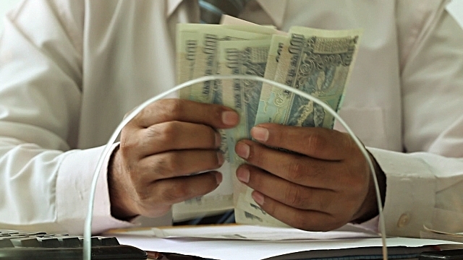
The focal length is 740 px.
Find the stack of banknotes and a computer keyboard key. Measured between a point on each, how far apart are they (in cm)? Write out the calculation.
Stack of banknotes: pixel (257, 98), depth ≈ 55.5 cm
Computer keyboard key: pixel (25, 242), depth ≈ 41.7 cm
Difference in the image plane ≈ 16.2 cm
Depth difference = 55.5 - 41.7 = 13.8 cm
Straight-line distance = sqrt(difference in the image plane^2 + depth difference^2) = sqrt(16.2^2 + 13.8^2) = 21.3 cm
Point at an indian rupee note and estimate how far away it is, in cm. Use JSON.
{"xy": [309, 76], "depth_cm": 55.6}
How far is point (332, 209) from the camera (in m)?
0.592
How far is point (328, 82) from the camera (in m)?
0.564
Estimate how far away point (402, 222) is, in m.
0.648
